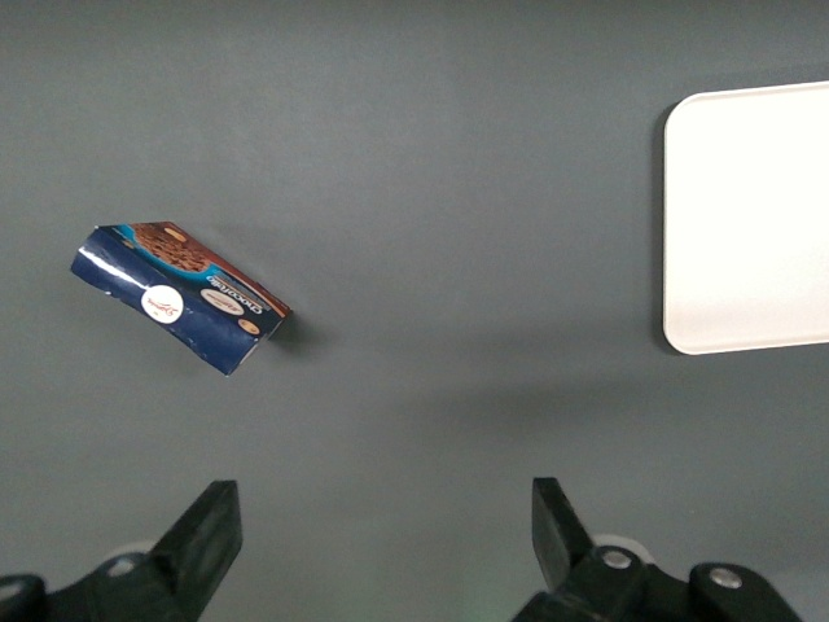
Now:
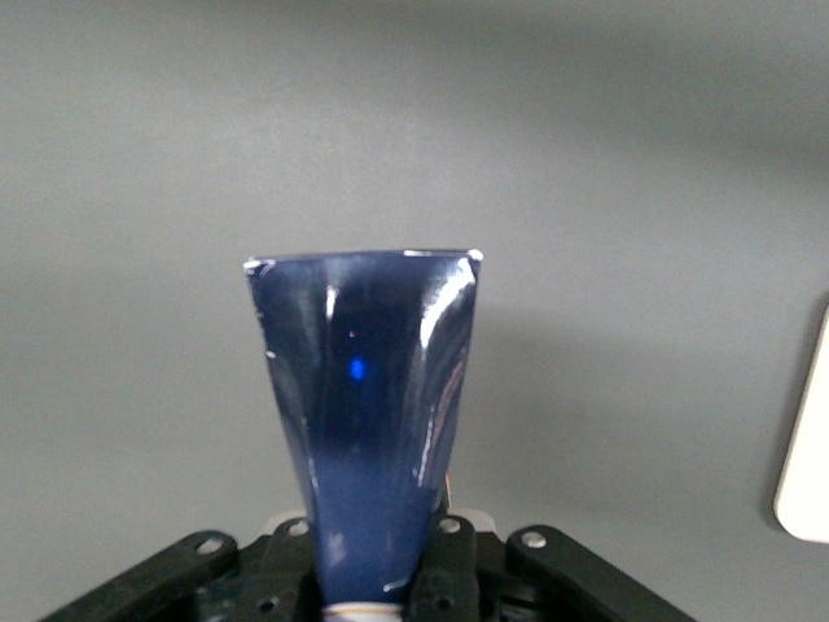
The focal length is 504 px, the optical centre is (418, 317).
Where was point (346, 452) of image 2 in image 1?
moved
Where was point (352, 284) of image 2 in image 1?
moved
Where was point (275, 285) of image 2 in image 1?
moved
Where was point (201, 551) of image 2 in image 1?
on the gripper
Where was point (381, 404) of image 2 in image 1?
moved
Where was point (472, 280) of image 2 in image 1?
moved
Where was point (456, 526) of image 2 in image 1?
on the gripper
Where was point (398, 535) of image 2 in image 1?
moved
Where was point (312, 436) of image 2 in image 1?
moved
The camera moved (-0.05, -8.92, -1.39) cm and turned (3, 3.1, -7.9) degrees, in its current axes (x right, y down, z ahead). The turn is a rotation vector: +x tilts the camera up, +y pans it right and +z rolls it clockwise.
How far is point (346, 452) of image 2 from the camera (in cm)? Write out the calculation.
Same point in image 1: it moved, so can't triangulate
Depth: about 9.3 cm
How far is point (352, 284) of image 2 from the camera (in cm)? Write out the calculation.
Same point in image 1: it moved, so can't triangulate
Depth: about 9.0 cm
